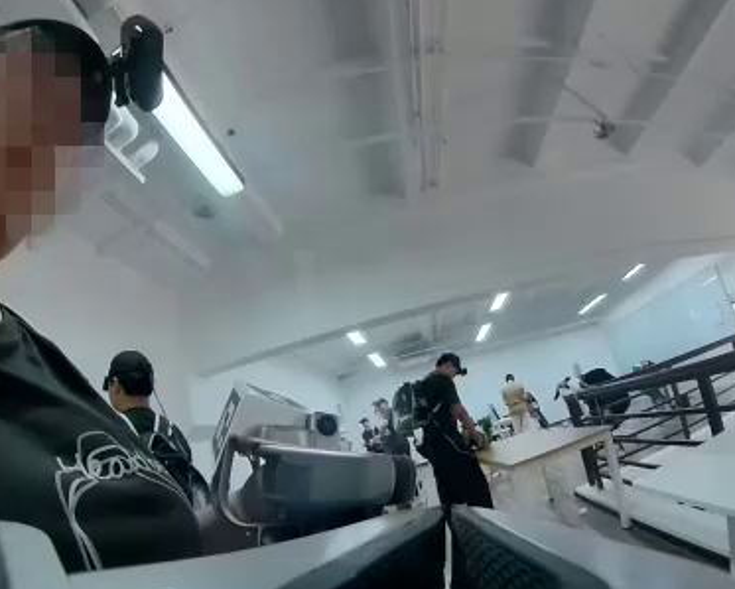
Is the spot at (x=566, y=127) nearer the camera than the spot at (x=566, y=357), or is it the reverse?
Options: the spot at (x=566, y=357) | the spot at (x=566, y=127)
=> the spot at (x=566, y=127)
depth check: the spot at (x=406, y=337) beyond the spot at (x=379, y=286)?
Options: No | Yes
=> Yes
Check which of the spot at (x=391, y=219) and the spot at (x=268, y=146) is farther from the camera.
Options: the spot at (x=391, y=219) | the spot at (x=268, y=146)
=> the spot at (x=391, y=219)
For the log: distance between the spot at (x=379, y=286) and the spot at (x=268, y=146)?
Options: 1.58 metres | 1.10 metres
=> 1.58 metres
From the camera, how far is the spot at (x=533, y=335)?
Options: 6.96 metres | 4.84 metres | 3.36 metres
=> 4.84 metres
